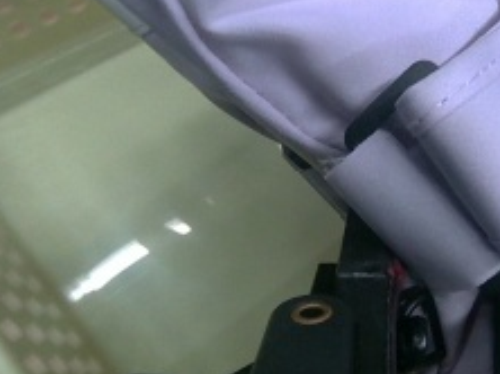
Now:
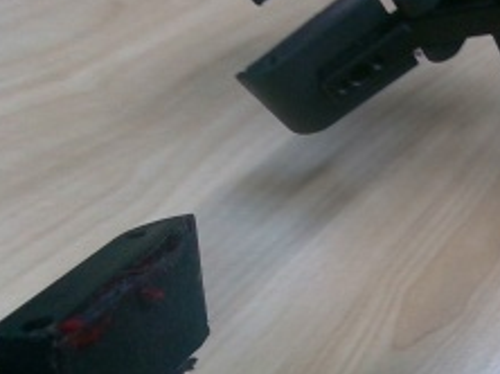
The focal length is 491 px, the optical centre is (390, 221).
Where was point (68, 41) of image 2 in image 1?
out of view
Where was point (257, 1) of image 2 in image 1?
out of view
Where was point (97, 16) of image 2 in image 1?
out of view
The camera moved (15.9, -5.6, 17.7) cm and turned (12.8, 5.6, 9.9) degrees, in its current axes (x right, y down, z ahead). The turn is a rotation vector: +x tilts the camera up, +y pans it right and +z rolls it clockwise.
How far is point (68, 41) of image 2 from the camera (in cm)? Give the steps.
In image 1: out of view, so can't triangulate
Depth by eye ≈ 23.5 cm
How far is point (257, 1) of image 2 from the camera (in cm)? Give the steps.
In image 1: out of view, so can't triangulate
Depth by eye ≈ 19.1 cm
